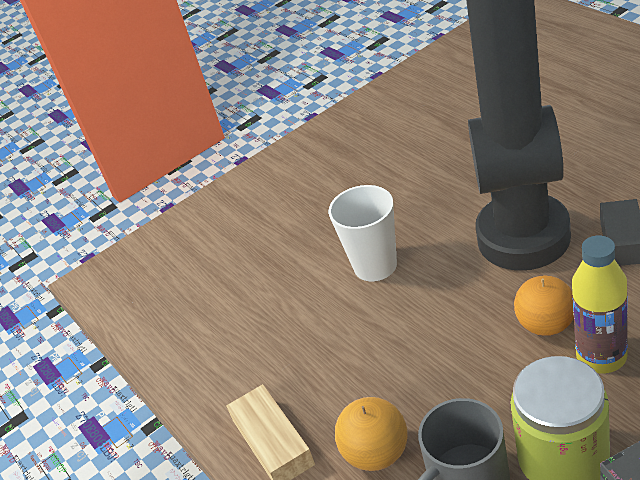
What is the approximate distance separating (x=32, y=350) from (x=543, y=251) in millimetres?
1373

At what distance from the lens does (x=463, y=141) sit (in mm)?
1315

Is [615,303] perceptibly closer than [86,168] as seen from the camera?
Yes

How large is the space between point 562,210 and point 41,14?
140.3cm

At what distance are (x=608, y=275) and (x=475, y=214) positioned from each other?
0.317 m

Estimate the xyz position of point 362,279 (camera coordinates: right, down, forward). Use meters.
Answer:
(0.052, 0.048, 1.157)

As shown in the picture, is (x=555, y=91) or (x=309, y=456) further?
(x=555, y=91)

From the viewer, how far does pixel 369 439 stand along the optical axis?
910 mm

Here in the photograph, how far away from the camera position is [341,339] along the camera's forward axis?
1.093 meters

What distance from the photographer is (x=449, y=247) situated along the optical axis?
1166 mm

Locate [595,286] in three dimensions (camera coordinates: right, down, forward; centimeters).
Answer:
(26.3, 4.4, 90.4)

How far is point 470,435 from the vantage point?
936 millimetres

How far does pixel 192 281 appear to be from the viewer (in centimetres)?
122.3

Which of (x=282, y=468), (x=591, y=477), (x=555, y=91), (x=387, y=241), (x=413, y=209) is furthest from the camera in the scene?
(x=555, y=91)

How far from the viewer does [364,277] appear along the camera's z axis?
1.151m

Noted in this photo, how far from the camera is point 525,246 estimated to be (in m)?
1.089

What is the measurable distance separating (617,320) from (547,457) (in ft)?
0.544
